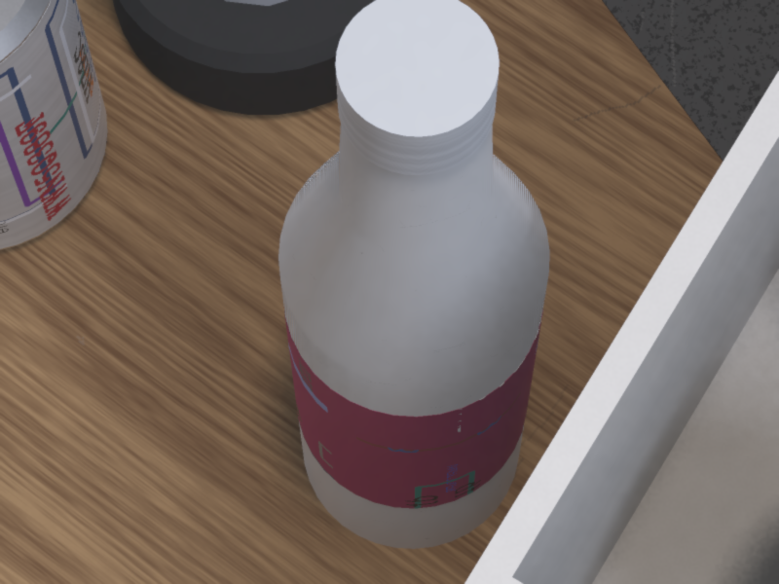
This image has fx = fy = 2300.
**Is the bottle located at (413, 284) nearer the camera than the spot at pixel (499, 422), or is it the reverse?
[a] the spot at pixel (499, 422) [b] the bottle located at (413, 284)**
b

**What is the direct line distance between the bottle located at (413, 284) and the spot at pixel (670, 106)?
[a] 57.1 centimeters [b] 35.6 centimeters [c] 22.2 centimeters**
c

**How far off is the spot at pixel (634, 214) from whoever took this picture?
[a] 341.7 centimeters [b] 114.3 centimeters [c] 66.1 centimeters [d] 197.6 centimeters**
c

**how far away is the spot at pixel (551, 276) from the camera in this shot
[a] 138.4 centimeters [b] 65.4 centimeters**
b

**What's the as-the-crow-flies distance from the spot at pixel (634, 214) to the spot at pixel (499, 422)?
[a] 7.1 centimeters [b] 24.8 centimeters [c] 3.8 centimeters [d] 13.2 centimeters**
d

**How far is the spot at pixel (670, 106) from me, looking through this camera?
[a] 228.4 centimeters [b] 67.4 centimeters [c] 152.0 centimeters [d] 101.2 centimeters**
b

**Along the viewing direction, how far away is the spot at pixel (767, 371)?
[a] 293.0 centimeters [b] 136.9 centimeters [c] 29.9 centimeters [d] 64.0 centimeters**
d

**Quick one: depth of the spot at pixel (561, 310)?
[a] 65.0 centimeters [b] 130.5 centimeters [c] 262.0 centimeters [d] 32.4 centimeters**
a

